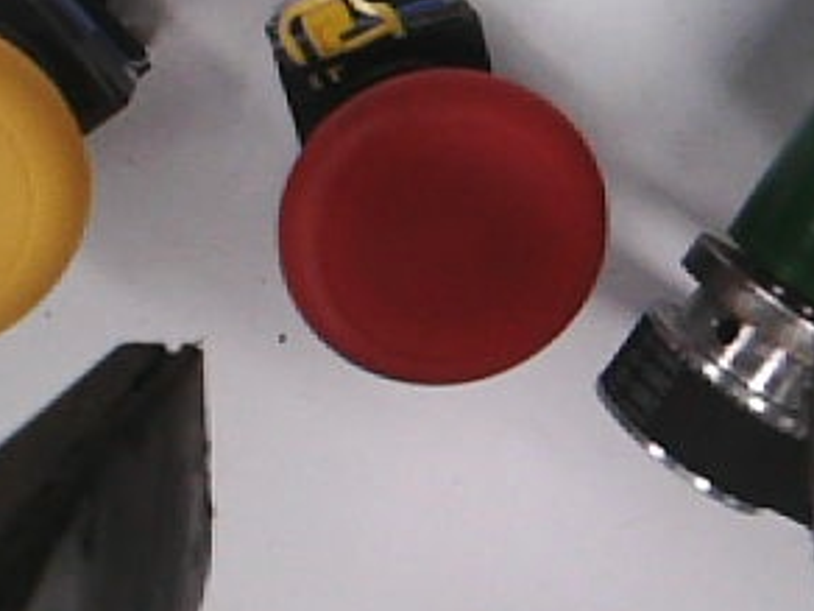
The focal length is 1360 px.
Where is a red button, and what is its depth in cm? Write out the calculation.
Location: (441, 216)
Edges: (280, 225), (606, 225)
Span in the image = 606 − 280 = 326 px
Actual span ≈ 3.8 cm
Distance = focal length × actual span ÷ span in the image = 1360 × 3.8 ÷ 326 = 15.9 cm
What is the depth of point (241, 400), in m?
0.24
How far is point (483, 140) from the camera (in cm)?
15.6
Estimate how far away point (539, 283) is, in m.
0.16
